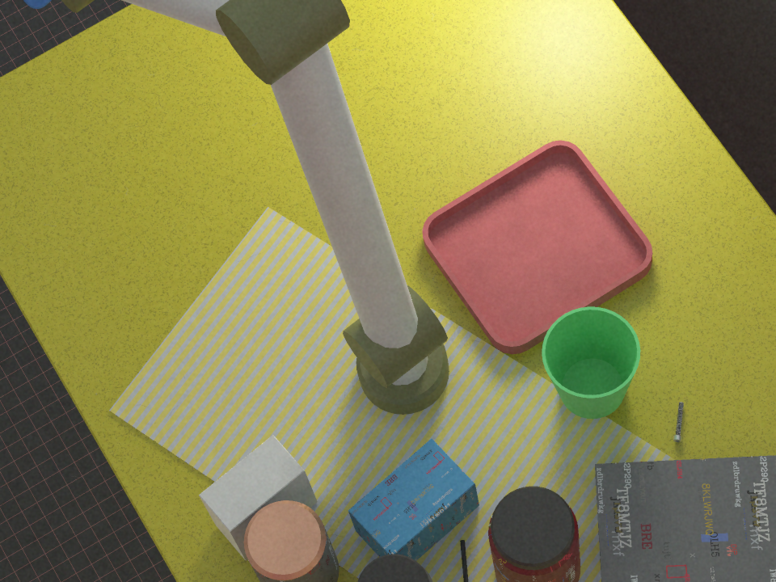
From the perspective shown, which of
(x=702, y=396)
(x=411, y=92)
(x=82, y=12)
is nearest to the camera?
(x=702, y=396)

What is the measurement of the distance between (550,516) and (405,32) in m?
0.604

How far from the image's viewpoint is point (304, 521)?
1.989 meters

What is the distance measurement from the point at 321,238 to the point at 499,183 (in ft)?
0.607

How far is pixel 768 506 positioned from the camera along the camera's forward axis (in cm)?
203.7

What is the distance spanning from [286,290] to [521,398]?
0.851 ft

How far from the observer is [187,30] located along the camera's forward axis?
2.329 m

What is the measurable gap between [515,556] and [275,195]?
0.508m

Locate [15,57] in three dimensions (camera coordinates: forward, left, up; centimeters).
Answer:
(325.8, 54.5, 34.1)

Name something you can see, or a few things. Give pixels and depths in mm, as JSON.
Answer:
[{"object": "jar", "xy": [534, 537], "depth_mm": 1931}, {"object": "cup", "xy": [591, 360], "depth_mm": 2136}]

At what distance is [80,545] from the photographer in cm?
295.5

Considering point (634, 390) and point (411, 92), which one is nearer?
point (634, 390)

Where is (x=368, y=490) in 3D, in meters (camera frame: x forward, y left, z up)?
(2.110, 0.019, -0.189)

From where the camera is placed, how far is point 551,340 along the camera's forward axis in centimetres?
206.5

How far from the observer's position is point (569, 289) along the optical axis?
2170 millimetres

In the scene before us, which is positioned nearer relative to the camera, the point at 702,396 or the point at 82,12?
the point at 702,396

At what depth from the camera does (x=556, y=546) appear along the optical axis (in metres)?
1.926

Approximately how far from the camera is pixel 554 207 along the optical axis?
2.206 m
